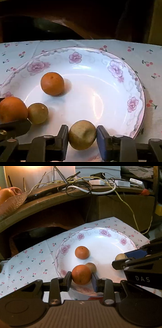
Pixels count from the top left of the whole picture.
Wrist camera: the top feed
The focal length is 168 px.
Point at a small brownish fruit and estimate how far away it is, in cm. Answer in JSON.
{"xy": [38, 113], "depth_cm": 18.3}
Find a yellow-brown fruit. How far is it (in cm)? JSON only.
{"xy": [82, 134], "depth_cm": 13.1}
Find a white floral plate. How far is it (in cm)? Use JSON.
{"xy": [104, 92], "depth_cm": 21.6}
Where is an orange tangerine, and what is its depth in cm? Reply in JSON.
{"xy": [12, 109], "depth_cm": 16.3}
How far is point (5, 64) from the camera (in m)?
0.30
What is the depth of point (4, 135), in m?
0.13
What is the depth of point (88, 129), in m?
0.13
